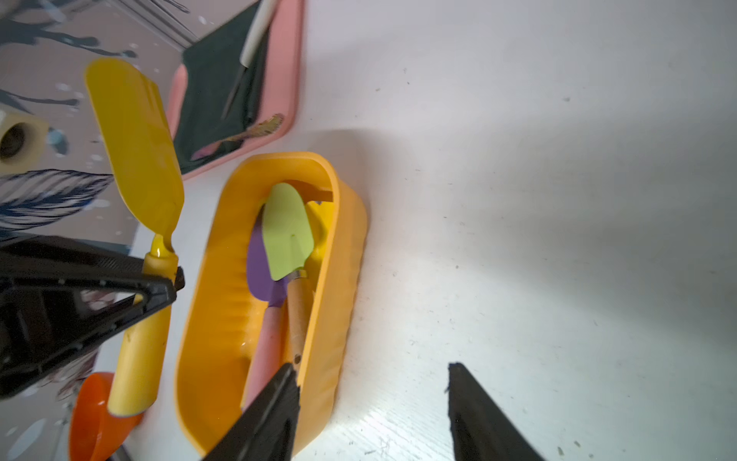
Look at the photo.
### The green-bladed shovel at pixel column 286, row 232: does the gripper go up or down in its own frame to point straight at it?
down

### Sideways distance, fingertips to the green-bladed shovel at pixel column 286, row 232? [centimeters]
8.3 cm left

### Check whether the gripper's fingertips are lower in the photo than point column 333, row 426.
no

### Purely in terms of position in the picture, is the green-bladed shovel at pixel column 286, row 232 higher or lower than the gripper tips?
higher

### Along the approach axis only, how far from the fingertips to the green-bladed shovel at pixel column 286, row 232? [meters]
approx. 0.164 m

